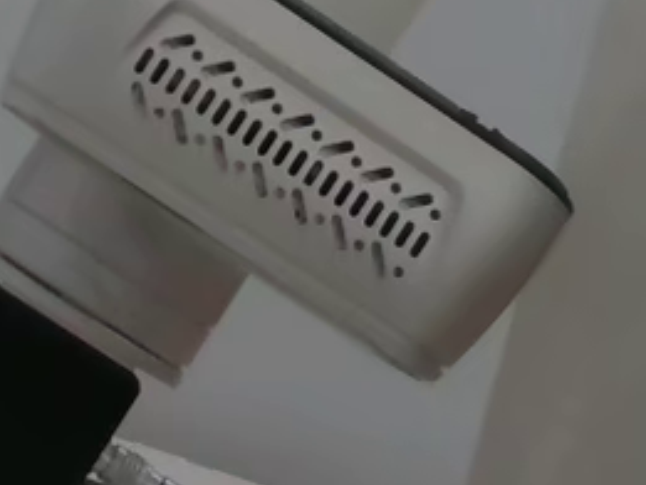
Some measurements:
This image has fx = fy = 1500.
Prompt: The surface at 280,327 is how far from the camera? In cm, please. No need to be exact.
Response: 94 centimeters

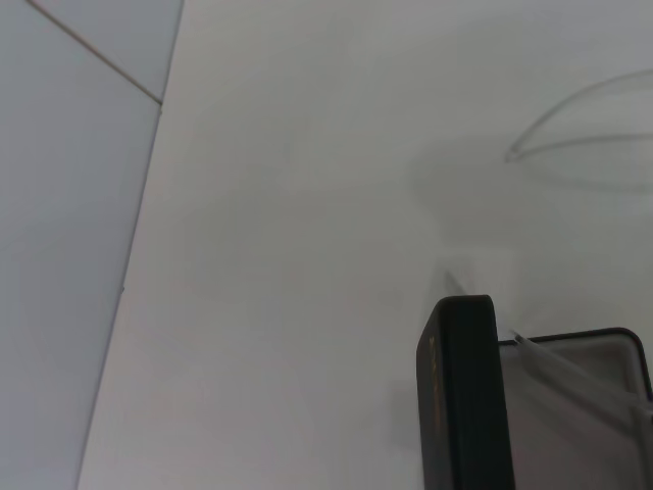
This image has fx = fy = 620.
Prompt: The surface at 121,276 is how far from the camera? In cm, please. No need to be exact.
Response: 40 centimeters

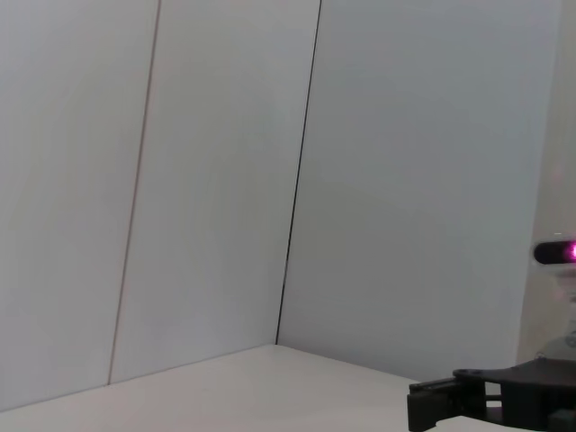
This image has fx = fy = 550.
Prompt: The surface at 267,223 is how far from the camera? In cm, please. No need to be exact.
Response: 89 centimeters

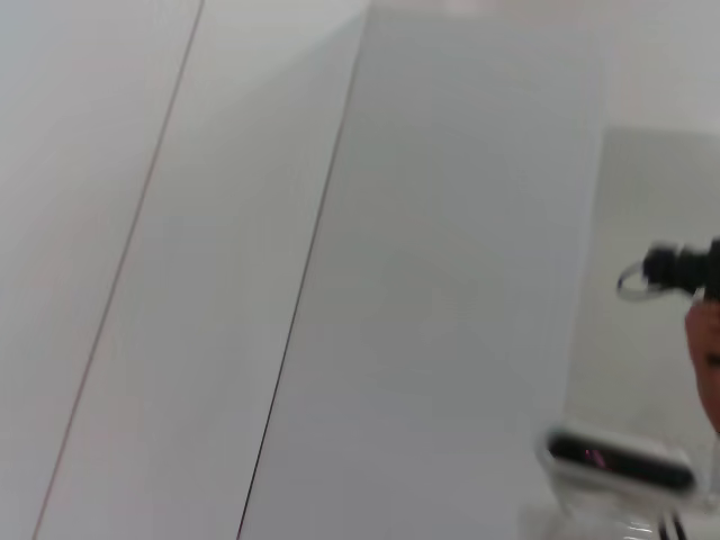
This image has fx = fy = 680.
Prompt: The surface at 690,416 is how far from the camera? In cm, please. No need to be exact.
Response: 170 centimeters

